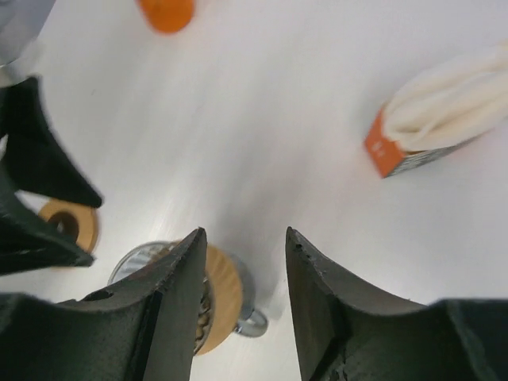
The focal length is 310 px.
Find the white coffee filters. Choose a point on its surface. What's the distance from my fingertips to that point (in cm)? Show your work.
Where the fingertips would meet: pixel (246, 235), depth ≈ 14.9 cm
White coffee filters: pixel (448, 98), depth ≈ 27.0 cm
Ahead = object depth − fingertip depth = 27.0 − 14.9 = 12.1 cm
Right of the fingertips ≈ 17.5 cm
Down from the fingertips ≈ -10.3 cm
Straight-line distance = √(ahead² + right² + down²) = √(12.1² + 17.5² + (-10.3)²) = 23.6 cm
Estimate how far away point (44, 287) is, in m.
0.49
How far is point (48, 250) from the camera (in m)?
0.22
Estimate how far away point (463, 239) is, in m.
0.37
